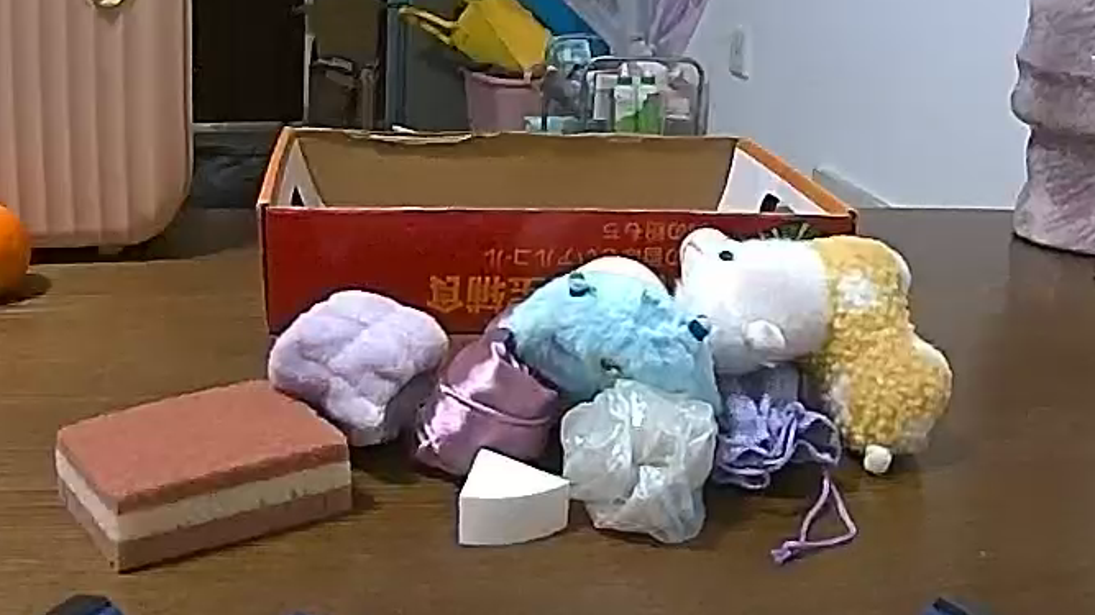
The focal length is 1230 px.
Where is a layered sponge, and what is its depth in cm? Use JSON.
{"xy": [206, 471], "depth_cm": 42.7}
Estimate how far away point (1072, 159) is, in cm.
87.5
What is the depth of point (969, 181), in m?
1.466
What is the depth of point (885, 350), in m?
0.514
